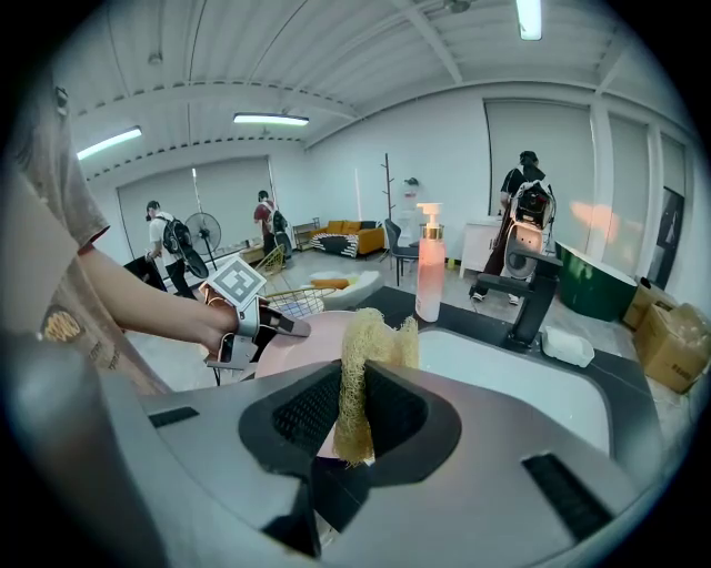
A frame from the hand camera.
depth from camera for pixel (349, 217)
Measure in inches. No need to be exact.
142
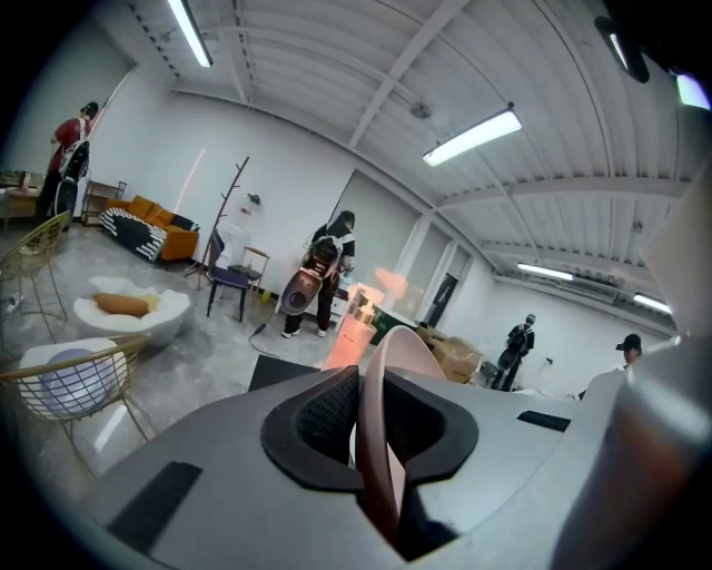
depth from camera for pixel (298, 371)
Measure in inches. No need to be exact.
14
